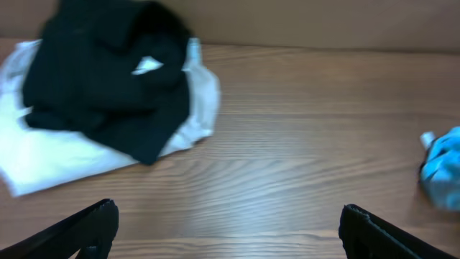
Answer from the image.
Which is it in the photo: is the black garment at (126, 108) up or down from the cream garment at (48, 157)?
Up

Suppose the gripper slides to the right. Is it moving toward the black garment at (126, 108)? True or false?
False

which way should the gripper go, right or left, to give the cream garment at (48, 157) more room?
Right

